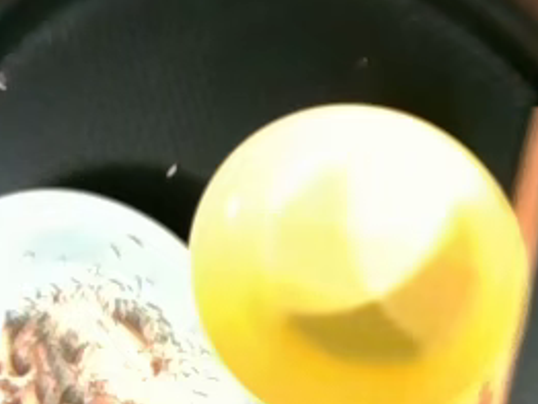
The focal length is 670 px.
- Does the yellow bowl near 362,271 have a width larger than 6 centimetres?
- yes
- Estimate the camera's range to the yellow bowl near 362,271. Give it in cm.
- around 27.7 centimetres
